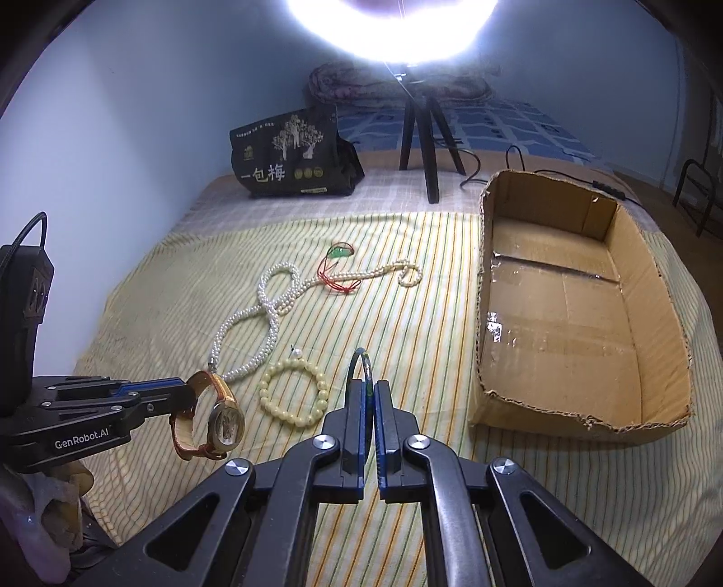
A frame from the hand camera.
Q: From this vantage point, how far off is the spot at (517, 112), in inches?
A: roughly 30.5 inches
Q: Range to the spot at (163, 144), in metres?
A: roughly 0.408 metres
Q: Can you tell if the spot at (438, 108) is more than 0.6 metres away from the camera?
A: no
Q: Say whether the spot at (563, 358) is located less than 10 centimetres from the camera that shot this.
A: no
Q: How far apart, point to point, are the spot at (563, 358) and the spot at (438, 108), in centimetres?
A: roughly 35.6 centimetres
